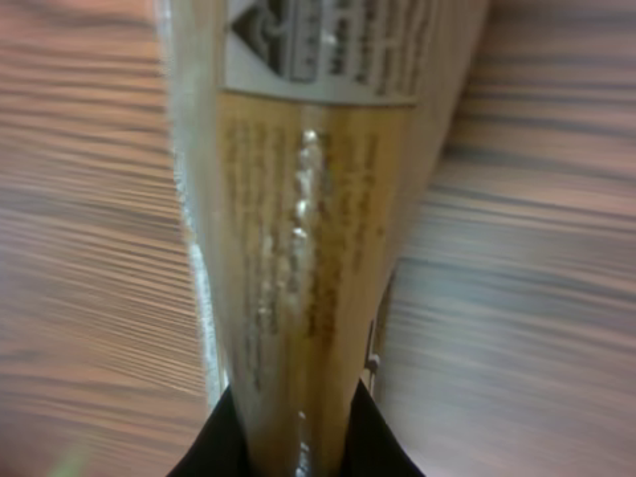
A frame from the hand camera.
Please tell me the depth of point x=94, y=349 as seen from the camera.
191 millimeters
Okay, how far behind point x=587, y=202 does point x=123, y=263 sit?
56 millimeters
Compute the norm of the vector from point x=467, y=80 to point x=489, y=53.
7 millimeters
